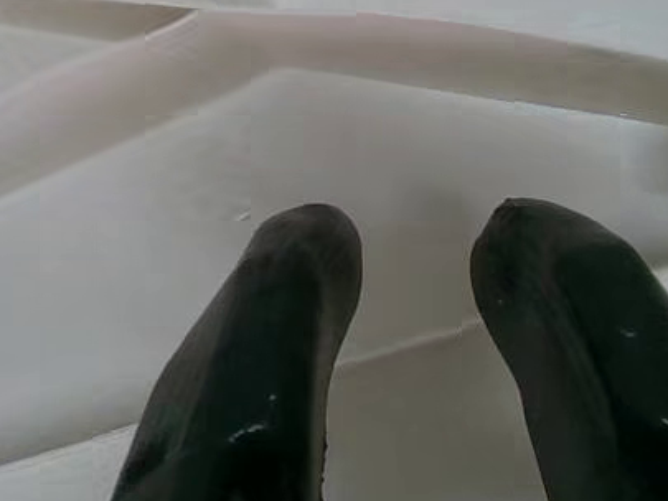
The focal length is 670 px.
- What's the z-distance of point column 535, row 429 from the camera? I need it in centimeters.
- Approx. 8 cm
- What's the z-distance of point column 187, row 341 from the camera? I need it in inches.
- Approx. 3 in
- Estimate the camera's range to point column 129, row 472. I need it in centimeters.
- Approx. 6 cm
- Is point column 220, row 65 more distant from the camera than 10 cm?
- Yes
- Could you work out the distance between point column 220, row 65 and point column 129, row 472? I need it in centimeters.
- Approx. 10 cm
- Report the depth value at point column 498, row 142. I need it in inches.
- Approx. 5 in
